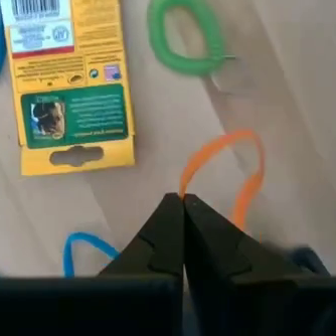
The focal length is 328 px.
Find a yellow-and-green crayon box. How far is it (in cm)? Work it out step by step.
Position in the image: (75, 85)
Opposite edges: (12, 81), (127, 67)
Span in the image = sqrt((127 - 12)**2 + (81 - 67)**2) = 116 px
Physical span ~ 7.0 cm
Distance = focal length * physical span / span in the image = 328 * 7.0 / 116 = 19.8 cm
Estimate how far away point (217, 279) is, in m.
0.068
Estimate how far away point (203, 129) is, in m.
0.204
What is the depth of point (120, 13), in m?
0.191
